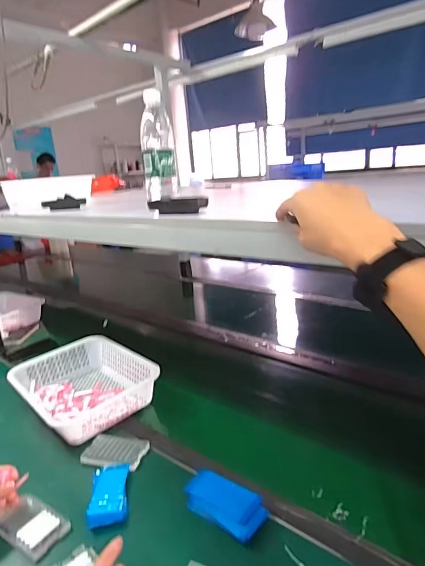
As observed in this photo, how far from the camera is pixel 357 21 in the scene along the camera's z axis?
130.4 cm

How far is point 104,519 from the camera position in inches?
24.92

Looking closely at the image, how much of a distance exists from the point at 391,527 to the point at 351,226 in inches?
19.27

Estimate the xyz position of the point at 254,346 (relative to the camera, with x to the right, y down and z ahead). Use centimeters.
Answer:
(12.6, 18.3, 113.3)

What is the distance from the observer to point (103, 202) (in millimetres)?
1412

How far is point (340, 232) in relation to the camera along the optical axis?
35.7cm

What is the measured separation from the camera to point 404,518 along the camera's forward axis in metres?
0.583

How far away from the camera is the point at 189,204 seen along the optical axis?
653mm

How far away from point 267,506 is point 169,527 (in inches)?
6.10

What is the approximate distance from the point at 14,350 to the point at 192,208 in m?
0.892

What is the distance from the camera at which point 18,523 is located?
639 mm

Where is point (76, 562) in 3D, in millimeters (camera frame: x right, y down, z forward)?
(-189, 391, 562)

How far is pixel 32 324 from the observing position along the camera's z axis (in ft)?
4.638

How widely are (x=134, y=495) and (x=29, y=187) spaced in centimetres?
98.5

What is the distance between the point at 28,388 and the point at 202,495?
54.5cm

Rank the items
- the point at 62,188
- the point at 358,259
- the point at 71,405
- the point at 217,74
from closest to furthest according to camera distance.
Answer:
the point at 358,259, the point at 71,405, the point at 62,188, the point at 217,74

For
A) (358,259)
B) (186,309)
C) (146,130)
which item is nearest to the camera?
(358,259)

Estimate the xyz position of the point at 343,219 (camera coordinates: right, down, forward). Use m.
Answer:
(0.126, -0.062, 0.364)

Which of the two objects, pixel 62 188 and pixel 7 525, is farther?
pixel 62 188

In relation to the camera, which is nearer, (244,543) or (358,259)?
(358,259)

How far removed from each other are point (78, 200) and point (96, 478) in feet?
2.008

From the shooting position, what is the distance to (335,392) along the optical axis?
880 millimetres

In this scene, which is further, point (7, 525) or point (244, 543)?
point (7, 525)
